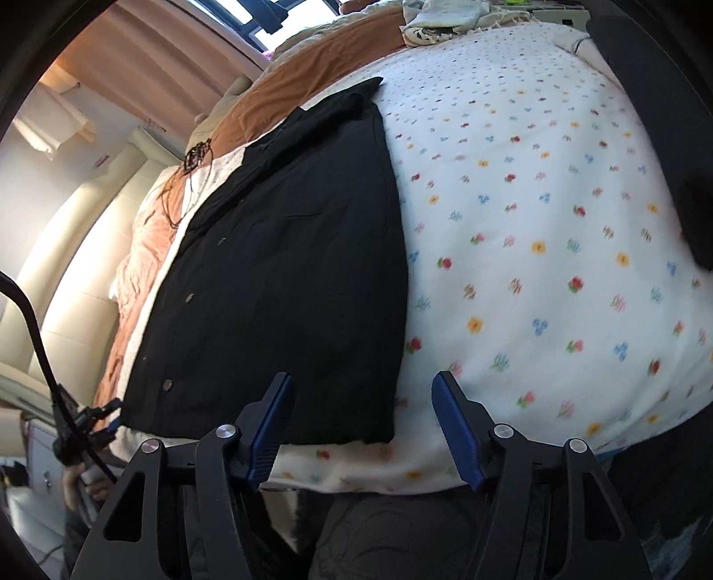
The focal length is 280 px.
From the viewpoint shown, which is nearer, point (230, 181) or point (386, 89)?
point (386, 89)

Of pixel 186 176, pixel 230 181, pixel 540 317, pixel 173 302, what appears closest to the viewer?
pixel 540 317

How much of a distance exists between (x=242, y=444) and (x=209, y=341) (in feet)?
0.52

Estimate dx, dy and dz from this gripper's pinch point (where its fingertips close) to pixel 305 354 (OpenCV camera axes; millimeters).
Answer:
(-29, -12, 9)

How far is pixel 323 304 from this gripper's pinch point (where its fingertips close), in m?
0.05

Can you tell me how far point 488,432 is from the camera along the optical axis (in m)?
0.07

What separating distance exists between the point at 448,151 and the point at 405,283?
11.8cm

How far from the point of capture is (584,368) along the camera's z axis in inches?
3.04

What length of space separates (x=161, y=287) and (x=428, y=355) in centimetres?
53.0

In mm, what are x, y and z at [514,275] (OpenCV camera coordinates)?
(70, -14, 110)

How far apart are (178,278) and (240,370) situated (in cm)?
32.7

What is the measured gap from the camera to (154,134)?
1.19 m

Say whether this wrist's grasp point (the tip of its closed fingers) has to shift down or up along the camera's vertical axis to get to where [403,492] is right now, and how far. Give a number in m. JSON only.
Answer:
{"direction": "down", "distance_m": 0.053}

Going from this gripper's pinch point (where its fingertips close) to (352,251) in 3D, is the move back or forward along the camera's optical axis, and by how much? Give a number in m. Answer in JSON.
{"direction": "forward", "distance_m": 0.028}

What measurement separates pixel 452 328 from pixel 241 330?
13.9 centimetres

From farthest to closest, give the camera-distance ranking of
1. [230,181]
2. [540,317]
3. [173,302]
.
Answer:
[230,181]
[173,302]
[540,317]

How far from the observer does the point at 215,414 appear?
158 mm

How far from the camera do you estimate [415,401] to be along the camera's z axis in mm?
114

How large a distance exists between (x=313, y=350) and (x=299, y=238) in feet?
0.33

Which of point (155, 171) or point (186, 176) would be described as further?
point (155, 171)

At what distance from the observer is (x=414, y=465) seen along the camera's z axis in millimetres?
105

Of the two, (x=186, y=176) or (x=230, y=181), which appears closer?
(x=230, y=181)

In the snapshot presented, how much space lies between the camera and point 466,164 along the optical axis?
15.7 cm

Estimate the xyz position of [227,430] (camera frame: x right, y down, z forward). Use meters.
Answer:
(-0.041, 0.038, 0.072)

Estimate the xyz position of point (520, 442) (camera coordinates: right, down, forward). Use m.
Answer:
(0.047, 0.040, 0.064)

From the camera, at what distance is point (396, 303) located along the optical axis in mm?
131

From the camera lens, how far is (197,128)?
0.95 meters
